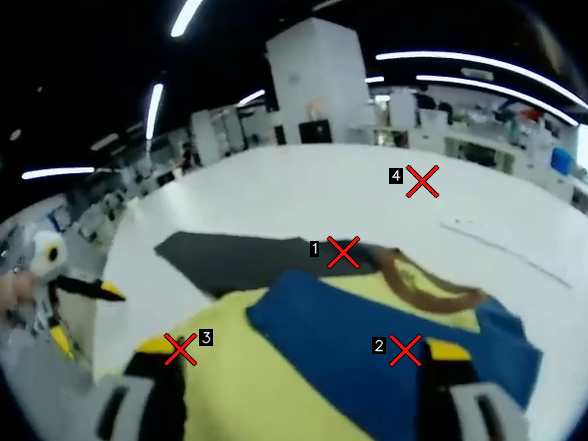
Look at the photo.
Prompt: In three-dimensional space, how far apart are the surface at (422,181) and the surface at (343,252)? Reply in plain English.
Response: It's about 0.364 metres.

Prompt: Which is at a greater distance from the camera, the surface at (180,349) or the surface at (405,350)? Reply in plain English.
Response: The farther one is the surface at (405,350).

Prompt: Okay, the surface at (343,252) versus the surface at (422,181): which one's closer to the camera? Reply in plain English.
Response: Closer: the surface at (343,252)

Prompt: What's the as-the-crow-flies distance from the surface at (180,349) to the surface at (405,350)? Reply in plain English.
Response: About 0.166 metres, straight-line.

